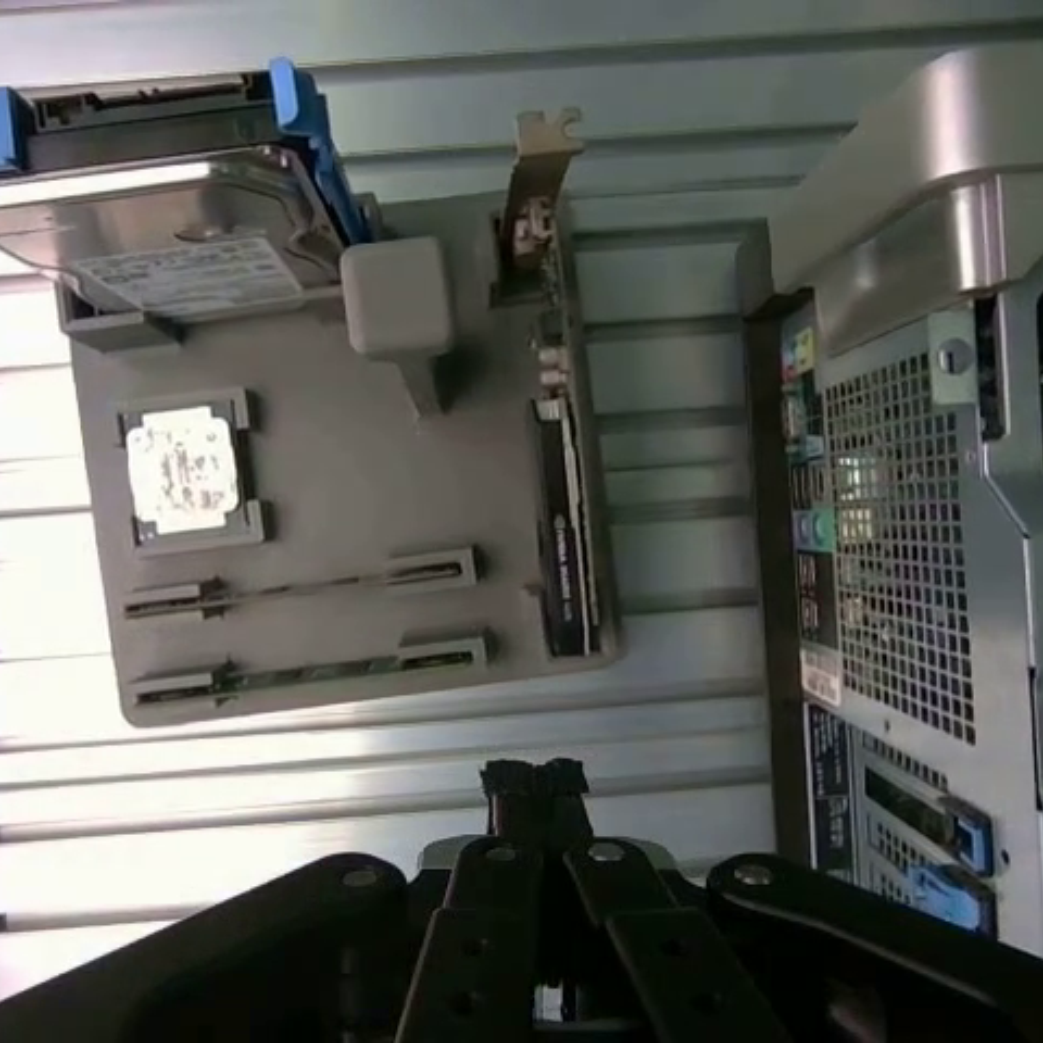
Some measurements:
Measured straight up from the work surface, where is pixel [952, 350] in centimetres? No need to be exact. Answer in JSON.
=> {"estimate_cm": 15}
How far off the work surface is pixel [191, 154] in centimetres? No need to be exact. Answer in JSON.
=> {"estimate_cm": 15}
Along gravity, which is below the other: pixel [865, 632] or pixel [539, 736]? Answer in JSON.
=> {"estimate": "pixel [539, 736]"}
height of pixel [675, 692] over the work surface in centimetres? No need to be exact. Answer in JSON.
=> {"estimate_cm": 0}
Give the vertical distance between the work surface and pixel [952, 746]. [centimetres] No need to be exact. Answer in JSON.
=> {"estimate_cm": 13}
